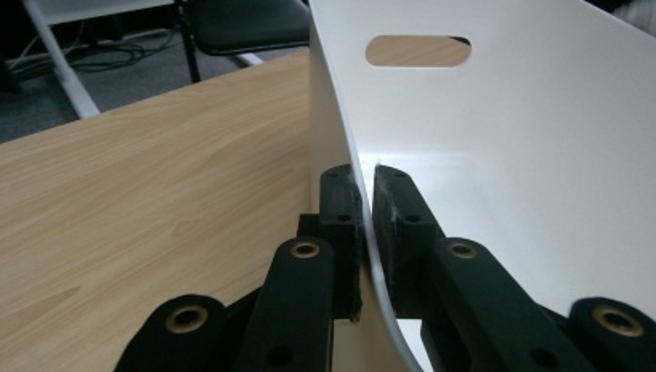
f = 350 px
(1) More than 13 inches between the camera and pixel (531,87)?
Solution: No
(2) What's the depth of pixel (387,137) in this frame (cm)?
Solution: 30.7
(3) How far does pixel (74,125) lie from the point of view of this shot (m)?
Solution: 0.342
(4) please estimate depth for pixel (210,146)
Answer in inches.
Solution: 13.0
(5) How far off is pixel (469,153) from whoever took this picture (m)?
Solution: 0.317
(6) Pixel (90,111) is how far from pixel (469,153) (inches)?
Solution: 58.0
